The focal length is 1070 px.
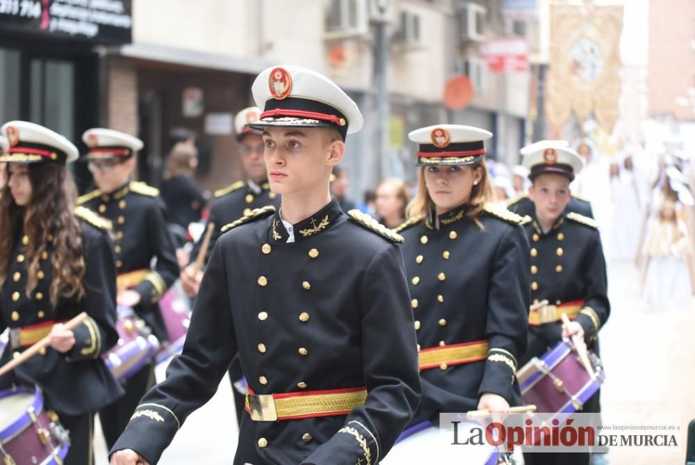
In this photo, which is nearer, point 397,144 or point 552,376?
point 552,376

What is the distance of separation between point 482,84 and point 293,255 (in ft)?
90.6

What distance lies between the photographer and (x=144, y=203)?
7.47 metres

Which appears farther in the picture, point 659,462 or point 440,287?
point 659,462

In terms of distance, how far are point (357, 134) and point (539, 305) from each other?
18998mm

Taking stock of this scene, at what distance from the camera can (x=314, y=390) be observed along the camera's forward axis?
320 centimetres

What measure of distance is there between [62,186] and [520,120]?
104 ft

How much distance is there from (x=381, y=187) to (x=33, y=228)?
16.5 feet

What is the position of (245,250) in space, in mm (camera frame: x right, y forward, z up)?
(-319, 3344, -58)

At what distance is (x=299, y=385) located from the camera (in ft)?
10.5

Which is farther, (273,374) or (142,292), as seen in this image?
(142,292)

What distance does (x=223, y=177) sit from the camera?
19.6 m

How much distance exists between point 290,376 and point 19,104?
11.8m

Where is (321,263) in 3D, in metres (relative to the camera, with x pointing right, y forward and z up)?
(-0.08, 3.24, -0.09)

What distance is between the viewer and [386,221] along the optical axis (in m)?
9.68

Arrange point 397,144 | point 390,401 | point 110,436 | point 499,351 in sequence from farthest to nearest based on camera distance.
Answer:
point 397,144, point 110,436, point 499,351, point 390,401

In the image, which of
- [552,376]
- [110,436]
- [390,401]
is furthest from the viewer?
[110,436]

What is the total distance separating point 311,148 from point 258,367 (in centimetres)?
68

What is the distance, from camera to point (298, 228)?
10.8 ft

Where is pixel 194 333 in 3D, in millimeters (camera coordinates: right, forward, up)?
(-477, 3320, -313)

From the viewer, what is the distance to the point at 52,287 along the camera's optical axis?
16.8 ft

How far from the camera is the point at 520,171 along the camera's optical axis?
17062mm

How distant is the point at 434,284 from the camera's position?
4.86m
